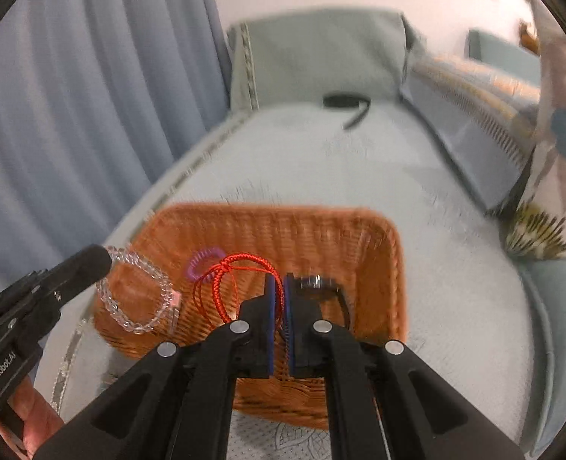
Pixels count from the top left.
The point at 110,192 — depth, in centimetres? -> 50.0 cm or so.
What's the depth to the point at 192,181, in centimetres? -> The point at 192,181 sits about 47.6 cm away.
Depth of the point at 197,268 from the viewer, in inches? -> Looks like 10.2 in.
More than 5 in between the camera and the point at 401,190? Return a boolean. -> true
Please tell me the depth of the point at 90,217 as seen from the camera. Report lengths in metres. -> Roughly 0.410 m from the viewpoint.
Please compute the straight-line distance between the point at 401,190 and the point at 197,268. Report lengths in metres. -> About 0.326 m, straight-line.
